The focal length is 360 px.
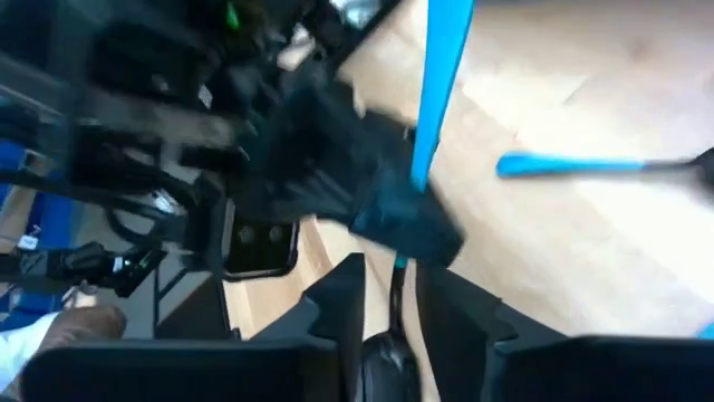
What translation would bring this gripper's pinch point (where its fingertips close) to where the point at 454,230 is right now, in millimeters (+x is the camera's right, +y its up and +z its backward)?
(20, 10, -9)

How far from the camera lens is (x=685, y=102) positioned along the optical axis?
0.858ft

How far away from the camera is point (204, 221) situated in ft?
0.544

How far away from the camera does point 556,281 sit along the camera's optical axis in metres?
0.271

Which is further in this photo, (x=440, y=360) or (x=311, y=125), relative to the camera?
(x=311, y=125)

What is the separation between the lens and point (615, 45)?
308 millimetres

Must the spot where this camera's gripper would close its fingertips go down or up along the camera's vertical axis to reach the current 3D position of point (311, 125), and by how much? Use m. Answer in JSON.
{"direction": "up", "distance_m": 0.048}

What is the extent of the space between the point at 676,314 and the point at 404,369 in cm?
19.2

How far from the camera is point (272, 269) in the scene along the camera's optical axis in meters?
0.190

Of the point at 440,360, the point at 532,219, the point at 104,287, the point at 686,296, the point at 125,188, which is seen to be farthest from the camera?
the point at 104,287

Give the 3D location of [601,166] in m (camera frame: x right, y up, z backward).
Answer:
(0.186, 0.028, -0.275)

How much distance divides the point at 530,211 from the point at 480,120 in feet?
0.370

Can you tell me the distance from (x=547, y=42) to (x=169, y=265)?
2598 mm

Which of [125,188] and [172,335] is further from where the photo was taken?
[172,335]

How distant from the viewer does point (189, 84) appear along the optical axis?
0.124m

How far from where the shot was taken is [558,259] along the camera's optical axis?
0.275 meters

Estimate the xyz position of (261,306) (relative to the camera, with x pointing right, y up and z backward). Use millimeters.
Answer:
(-126, -132, -465)

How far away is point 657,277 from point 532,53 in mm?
232

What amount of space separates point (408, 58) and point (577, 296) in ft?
1.113

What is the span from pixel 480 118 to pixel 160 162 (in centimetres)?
31.1

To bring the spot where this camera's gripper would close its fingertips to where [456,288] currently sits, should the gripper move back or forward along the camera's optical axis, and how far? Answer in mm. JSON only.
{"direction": "back", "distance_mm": 30}

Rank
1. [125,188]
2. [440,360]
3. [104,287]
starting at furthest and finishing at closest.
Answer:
[104,287] > [125,188] > [440,360]

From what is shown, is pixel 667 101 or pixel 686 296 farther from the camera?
pixel 667 101

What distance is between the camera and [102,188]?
11.7 centimetres

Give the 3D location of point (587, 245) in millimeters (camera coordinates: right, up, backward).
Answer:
(170, -31, -267)

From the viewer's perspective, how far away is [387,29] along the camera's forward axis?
1.686ft

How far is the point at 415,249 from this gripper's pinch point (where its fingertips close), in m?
0.015
